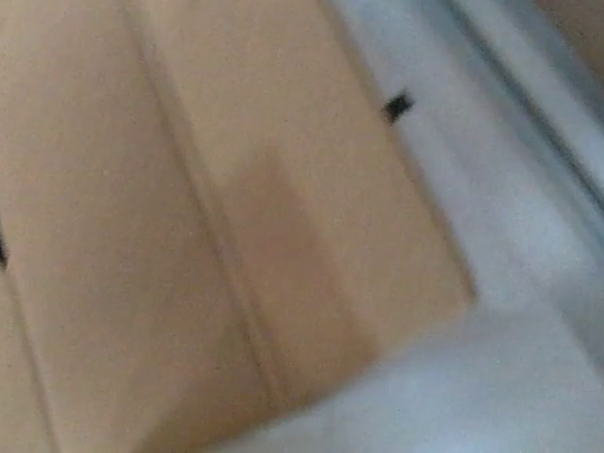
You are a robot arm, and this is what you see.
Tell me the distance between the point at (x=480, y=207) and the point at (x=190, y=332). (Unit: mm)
59 mm

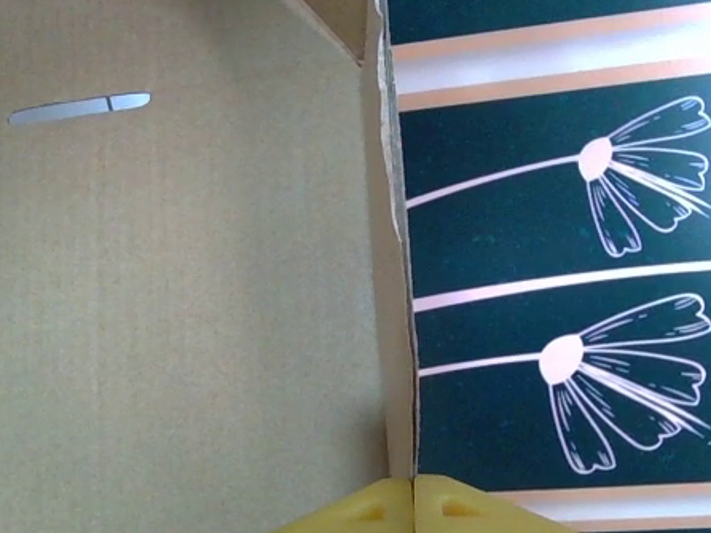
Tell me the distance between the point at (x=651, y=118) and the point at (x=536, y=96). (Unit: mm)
77 mm

